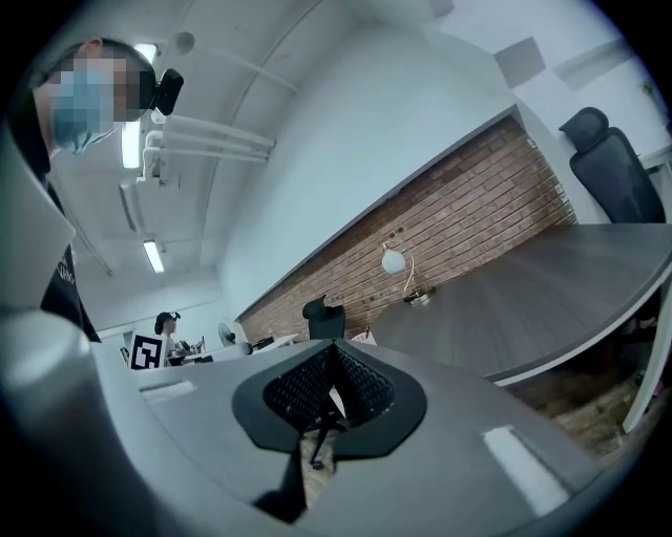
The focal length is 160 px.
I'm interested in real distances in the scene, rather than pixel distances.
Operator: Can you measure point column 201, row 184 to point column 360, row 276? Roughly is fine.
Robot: The vector from point column 201, row 184 to point column 360, row 276 has a length of 245 cm.
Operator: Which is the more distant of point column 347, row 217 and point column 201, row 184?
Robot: Of the pair point column 347, row 217 and point column 201, row 184, the one farther out is point column 201, row 184.
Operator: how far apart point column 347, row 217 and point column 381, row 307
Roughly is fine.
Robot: Point column 347, row 217 and point column 381, row 307 sit about 69 cm from each other.
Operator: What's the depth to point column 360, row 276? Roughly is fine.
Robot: Point column 360, row 276 sits 118 cm from the camera.
